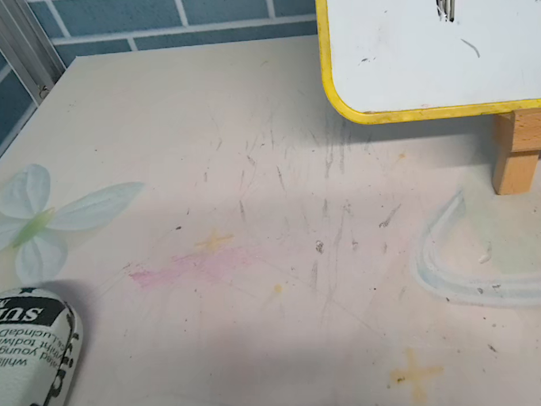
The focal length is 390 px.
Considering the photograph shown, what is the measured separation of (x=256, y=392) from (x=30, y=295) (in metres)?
0.120

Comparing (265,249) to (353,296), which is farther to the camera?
(265,249)

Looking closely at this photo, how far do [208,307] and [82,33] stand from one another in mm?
361

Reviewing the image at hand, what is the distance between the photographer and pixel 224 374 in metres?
0.188

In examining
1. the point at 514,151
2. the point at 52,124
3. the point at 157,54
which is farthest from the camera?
the point at 157,54

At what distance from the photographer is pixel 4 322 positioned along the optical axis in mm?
199

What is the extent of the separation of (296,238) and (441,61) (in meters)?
0.121

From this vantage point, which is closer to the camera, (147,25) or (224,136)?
(224,136)

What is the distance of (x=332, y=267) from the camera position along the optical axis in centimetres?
21.1

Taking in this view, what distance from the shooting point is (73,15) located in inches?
17.34

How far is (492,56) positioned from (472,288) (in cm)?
11.3

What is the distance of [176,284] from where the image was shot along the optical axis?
22.8 cm

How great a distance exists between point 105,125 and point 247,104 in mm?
118

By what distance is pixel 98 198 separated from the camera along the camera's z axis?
0.289 metres

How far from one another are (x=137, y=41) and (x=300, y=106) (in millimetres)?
230

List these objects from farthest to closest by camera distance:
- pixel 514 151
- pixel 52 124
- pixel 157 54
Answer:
pixel 157 54 → pixel 52 124 → pixel 514 151

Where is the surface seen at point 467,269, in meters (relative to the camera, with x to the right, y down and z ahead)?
(0.106, 0.034, 0.192)

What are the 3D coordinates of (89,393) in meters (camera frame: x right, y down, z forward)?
(-0.080, 0.082, 0.198)

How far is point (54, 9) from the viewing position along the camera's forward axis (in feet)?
1.439

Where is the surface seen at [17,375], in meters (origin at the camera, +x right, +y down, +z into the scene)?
(-0.102, 0.067, 0.183)

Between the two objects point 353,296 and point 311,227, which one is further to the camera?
point 311,227

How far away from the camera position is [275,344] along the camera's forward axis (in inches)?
7.54

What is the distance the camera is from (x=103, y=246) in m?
0.259
